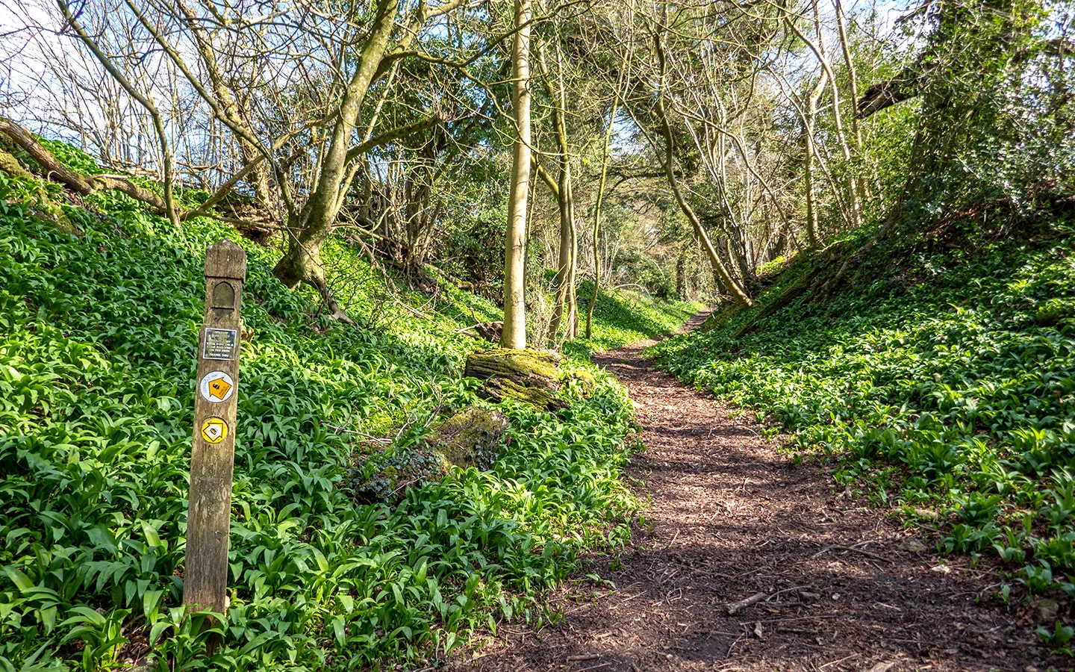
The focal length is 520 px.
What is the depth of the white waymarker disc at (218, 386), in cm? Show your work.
Edge pixels: (199, 386), (234, 386)
Physical size ≈ 16.9 cm
Apparent size = 234 - 199 = 35 px
Distance from the camera = focal length × physical size / apparent size = 520 × 16.9 / 35 = 251.1 cm
